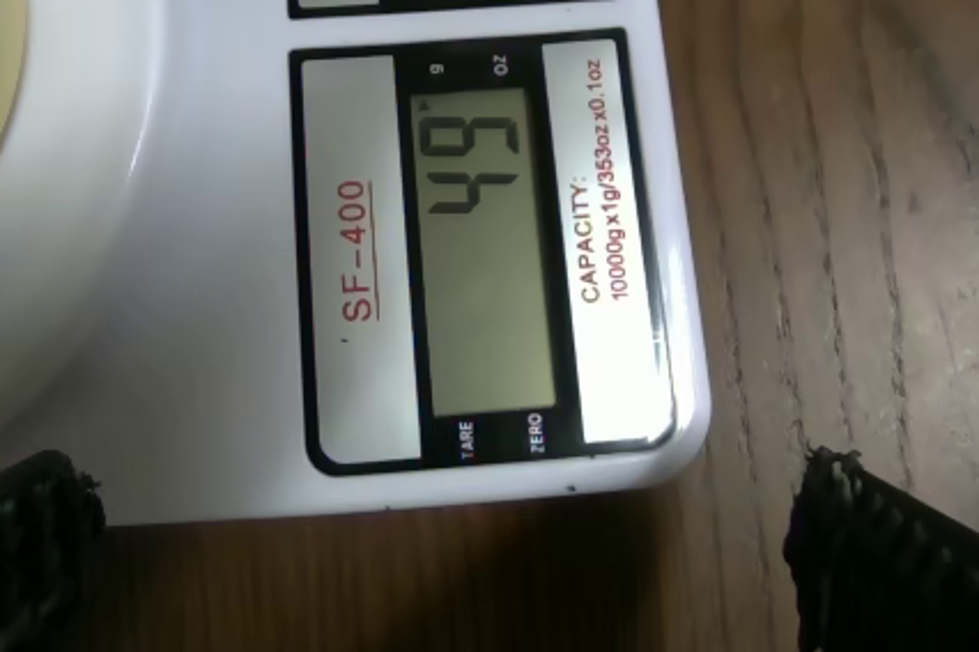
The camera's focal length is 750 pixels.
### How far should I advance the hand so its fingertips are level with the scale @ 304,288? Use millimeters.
30

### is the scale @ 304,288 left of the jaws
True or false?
true

